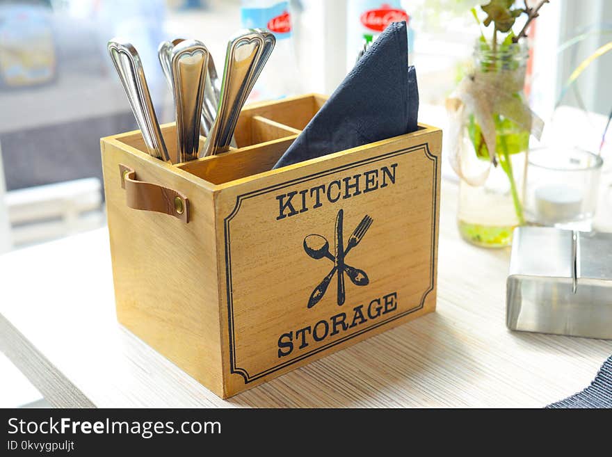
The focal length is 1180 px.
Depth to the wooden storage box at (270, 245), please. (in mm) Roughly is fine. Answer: 883 mm
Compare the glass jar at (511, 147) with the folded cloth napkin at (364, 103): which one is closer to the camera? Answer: the folded cloth napkin
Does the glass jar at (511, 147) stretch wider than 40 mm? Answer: yes
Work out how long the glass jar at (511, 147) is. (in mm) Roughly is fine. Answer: 190 mm
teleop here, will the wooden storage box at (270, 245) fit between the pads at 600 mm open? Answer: yes
